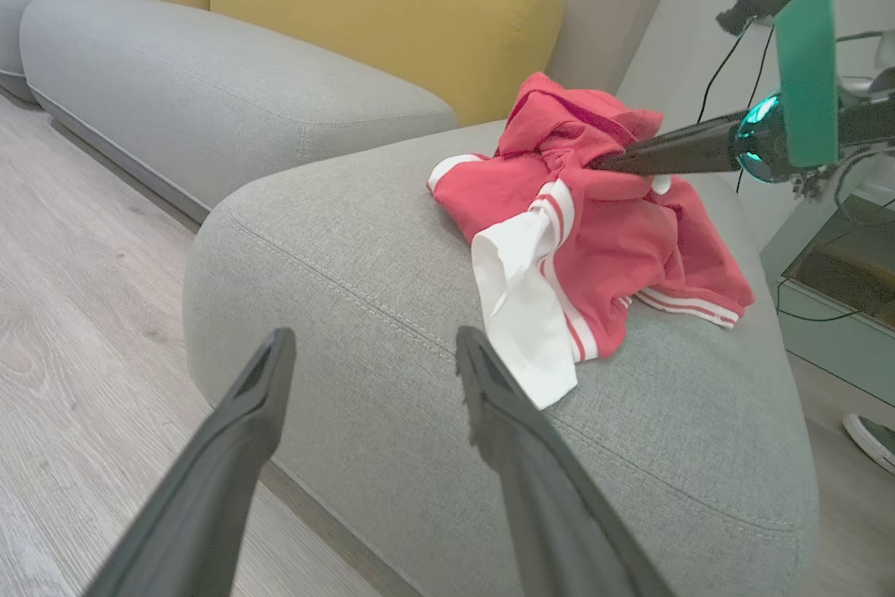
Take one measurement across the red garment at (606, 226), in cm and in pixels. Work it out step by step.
Physical size ≈ 21.5 cm
Edges: (509, 118), (685, 312)
Apparent size = sqrt((685 - 509)^2 + (312 - 118)^2) = 262 px
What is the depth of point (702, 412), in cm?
26.8
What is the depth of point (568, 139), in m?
0.310
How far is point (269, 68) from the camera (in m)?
0.783
